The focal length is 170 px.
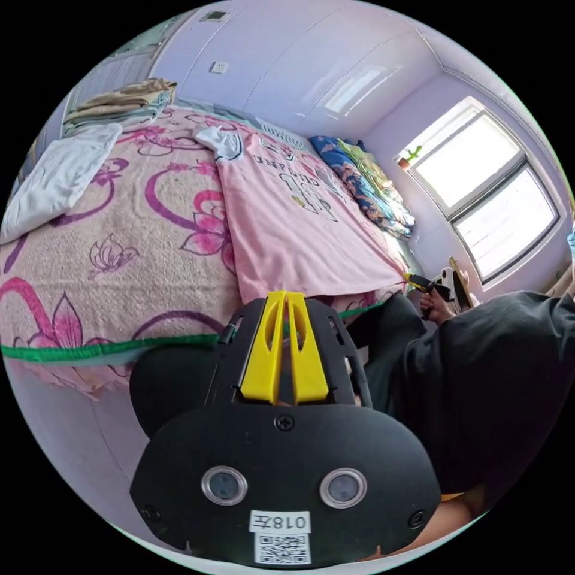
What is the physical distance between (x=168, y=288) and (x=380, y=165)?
223.0 centimetres

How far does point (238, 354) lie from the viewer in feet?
0.248

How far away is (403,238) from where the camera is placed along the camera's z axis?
1.321 meters

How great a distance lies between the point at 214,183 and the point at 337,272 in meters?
0.370

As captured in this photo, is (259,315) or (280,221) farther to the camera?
(280,221)

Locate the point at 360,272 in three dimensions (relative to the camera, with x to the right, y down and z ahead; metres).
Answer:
(0.230, -0.063, 0.513)

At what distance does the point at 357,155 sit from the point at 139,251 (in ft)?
5.978

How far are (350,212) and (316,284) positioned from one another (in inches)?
25.10

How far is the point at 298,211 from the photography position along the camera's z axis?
460 millimetres

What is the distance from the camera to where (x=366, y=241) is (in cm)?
71.1

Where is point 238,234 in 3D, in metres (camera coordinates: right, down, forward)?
(-0.088, -0.100, 0.274)

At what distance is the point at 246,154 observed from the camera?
480 mm

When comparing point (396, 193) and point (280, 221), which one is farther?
point (396, 193)

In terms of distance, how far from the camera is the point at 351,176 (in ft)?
3.444

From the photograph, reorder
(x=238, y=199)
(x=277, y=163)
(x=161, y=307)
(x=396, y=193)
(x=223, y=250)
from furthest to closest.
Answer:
(x=396, y=193), (x=277, y=163), (x=238, y=199), (x=223, y=250), (x=161, y=307)

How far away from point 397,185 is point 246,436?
2.108 metres

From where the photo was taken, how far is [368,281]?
525 mm

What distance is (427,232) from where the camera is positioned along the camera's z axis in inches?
49.19

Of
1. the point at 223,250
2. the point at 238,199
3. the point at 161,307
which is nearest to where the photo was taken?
the point at 161,307

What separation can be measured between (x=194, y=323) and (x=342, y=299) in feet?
1.138

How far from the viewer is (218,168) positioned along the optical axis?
35.0 cm

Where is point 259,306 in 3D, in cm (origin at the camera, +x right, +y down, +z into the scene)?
(-1.9, 0.9, 10.6)

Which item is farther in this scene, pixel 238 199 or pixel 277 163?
pixel 277 163
